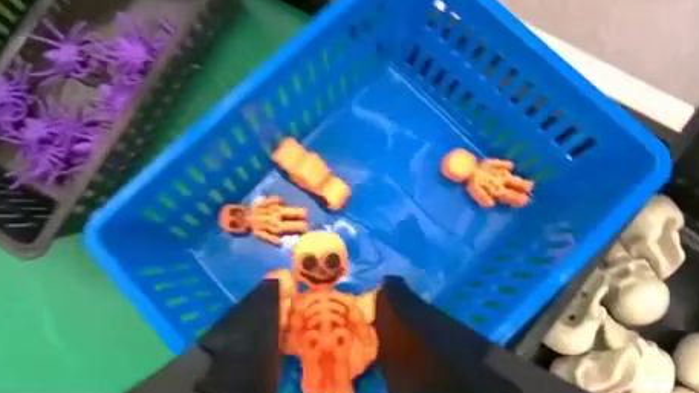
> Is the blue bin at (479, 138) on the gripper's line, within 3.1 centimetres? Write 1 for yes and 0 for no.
0
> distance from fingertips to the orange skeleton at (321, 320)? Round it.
6 centimetres
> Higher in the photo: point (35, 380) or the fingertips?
the fingertips
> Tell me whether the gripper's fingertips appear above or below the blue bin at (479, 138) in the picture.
below
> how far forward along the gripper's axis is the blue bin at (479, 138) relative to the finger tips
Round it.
11 centimetres
